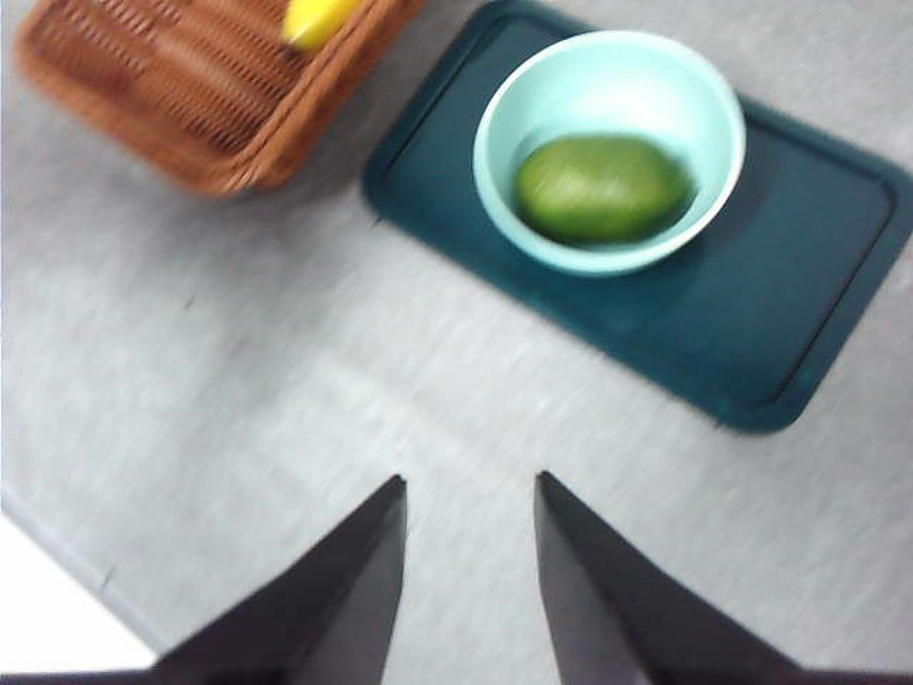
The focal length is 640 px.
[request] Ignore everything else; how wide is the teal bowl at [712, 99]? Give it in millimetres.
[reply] 123
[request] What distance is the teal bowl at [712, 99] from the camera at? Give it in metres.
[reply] 0.300
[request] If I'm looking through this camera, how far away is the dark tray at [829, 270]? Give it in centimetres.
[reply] 32.4
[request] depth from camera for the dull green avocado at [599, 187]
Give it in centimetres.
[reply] 30.2
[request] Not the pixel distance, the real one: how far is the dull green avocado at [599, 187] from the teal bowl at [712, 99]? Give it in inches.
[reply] 2.6
